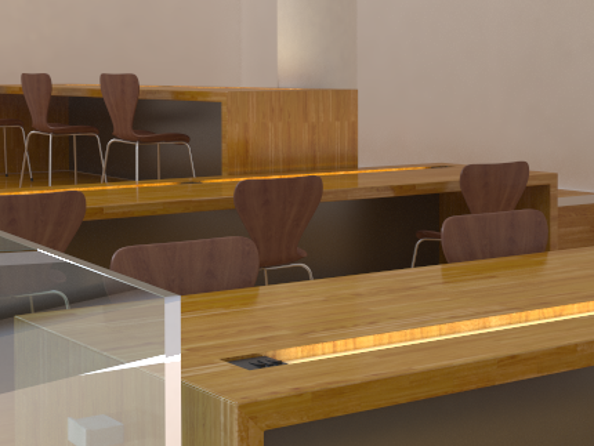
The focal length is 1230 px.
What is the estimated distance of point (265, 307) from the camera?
2.51 m

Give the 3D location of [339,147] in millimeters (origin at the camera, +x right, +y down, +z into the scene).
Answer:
(201, -366, 5911)

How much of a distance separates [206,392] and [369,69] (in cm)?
690

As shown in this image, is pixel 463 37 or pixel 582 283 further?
pixel 463 37

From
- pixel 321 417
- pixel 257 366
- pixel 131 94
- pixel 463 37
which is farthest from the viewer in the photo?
pixel 463 37

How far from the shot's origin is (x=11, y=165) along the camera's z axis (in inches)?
324

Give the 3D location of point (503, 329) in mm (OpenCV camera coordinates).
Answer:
(378, 193, 2325)

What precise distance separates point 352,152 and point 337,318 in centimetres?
360

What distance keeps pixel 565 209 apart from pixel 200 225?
2.38 m

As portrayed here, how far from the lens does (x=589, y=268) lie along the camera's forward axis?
3021 mm

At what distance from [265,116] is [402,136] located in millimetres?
2879

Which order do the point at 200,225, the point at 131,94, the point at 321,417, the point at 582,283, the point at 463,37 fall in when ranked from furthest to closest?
the point at 463,37
the point at 131,94
the point at 200,225
the point at 582,283
the point at 321,417

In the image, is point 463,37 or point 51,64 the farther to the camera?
point 51,64

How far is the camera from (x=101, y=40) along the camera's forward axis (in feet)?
29.9

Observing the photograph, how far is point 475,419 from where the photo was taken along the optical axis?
211 centimetres

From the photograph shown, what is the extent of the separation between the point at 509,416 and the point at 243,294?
2.28 ft

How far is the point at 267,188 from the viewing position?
14.3 feet

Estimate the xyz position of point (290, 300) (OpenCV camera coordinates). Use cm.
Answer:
(-1, 16, 259)

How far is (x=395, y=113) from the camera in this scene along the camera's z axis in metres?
8.42

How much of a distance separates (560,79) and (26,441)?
18.1 feet

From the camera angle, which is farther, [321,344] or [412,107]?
[412,107]

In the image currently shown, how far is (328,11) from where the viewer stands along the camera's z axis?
20.8ft

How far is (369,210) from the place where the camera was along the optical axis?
19.7 ft
